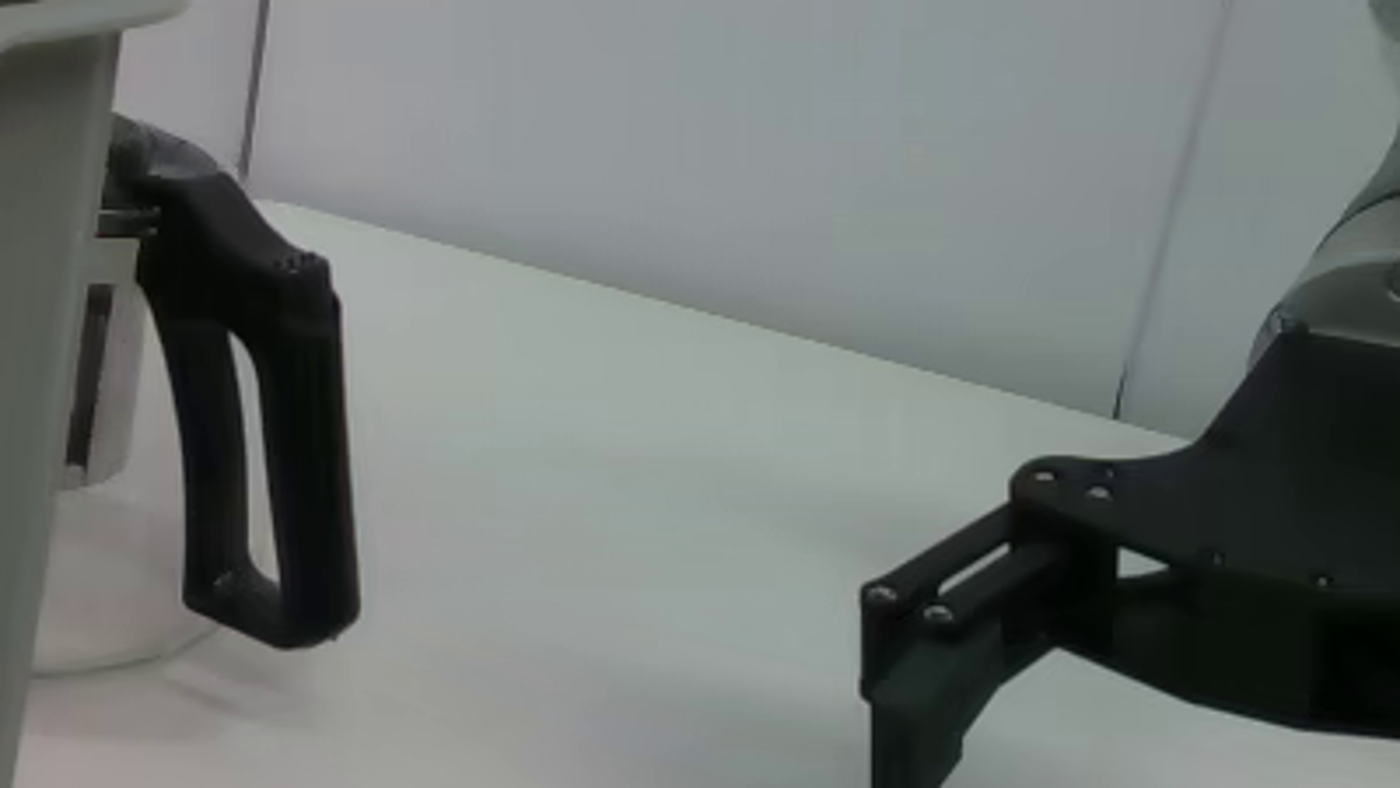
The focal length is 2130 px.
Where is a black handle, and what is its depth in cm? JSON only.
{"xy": [229, 281], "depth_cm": 47.0}
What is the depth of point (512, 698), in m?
0.531
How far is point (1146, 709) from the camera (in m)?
0.605
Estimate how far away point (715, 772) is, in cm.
51.6
